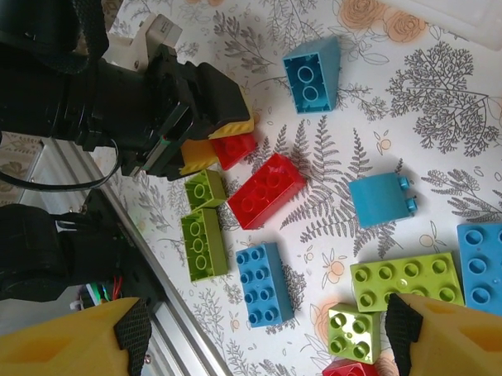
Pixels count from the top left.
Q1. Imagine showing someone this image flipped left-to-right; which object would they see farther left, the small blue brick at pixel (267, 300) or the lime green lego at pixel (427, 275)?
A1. The lime green lego

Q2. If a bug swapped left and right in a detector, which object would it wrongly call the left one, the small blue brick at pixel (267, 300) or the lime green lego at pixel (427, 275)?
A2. The lime green lego

